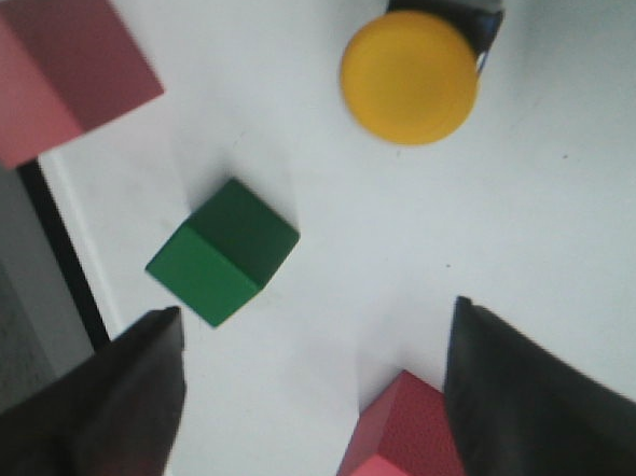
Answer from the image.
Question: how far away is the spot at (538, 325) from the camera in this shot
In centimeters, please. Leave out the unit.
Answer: 25.4

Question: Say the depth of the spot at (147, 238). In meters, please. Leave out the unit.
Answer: 0.326

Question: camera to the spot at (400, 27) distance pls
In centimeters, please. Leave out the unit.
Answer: 13.1

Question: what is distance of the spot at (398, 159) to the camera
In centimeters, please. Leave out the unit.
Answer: 23.4

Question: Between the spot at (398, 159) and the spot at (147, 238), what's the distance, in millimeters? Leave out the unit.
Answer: 172

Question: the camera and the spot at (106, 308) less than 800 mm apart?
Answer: Yes

